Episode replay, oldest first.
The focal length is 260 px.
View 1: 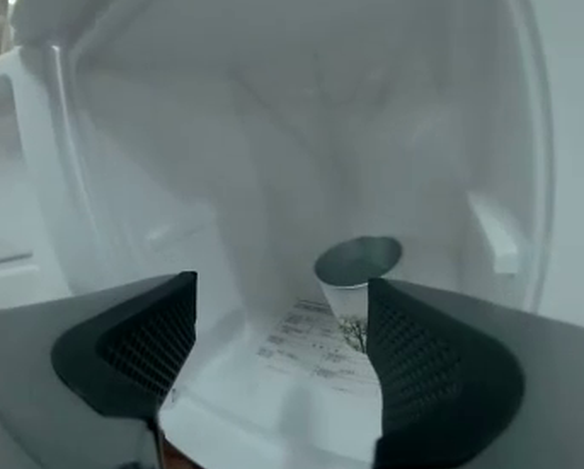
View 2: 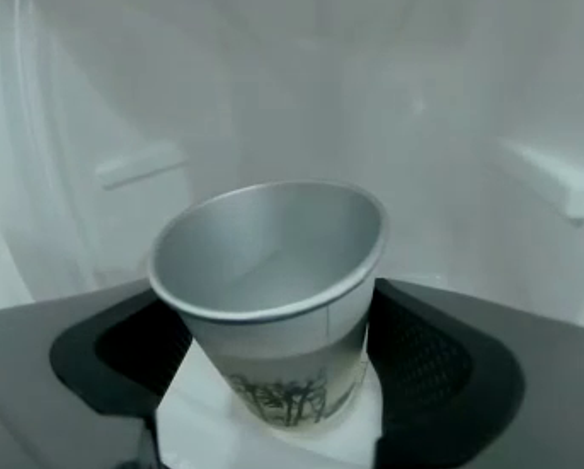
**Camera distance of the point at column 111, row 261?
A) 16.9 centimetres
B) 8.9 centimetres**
A

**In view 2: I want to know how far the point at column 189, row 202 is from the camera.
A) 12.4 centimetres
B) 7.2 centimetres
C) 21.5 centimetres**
C

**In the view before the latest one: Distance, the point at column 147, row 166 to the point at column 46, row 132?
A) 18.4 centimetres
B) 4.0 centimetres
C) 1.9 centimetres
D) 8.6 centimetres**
D

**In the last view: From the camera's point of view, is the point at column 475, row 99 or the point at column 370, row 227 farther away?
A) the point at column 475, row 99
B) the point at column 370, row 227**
A

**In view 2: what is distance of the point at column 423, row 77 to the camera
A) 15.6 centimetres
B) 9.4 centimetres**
A

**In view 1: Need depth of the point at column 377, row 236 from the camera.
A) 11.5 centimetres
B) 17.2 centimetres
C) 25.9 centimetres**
C

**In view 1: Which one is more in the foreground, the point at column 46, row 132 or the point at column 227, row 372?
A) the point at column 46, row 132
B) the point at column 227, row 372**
A

